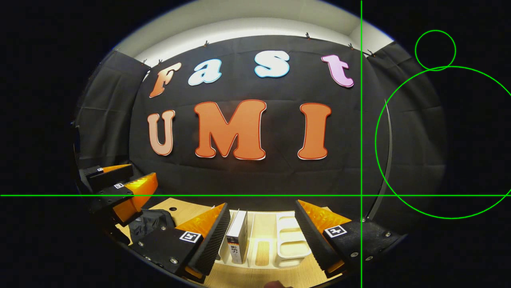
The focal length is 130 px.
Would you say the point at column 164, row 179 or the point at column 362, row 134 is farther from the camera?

The point at column 164, row 179

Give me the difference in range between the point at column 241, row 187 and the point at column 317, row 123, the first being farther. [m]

0.105 meters

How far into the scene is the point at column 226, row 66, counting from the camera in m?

0.557 meters

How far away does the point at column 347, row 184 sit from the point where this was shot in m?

0.606 meters

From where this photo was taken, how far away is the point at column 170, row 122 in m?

0.611 meters

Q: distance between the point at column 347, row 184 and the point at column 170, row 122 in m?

1.136 meters

